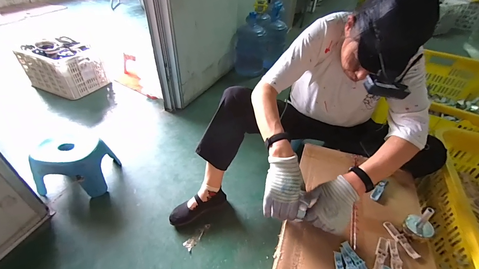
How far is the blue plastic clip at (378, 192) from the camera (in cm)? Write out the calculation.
Opposite edges: (384, 180), (373, 201)
True span: about 6.9 cm
Span in the image = sqrt((384 - 373)^2 + (201 - 180)^2) = 24 px
Focal length: about 240 px
Depth = focal length * true span / span in the image = 240 * 6.9 / 24 = 69.0 cm
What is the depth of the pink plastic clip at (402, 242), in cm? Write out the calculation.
Opposite edges: (384, 221), (418, 258)
True span: about 12.3 cm
Span in the image = sqrt((418 - 384)^2 + (258 - 221)^2) = 50 px
Depth = focal length * true span / span in the image = 240 * 12.3 / 50 = 59.0 cm
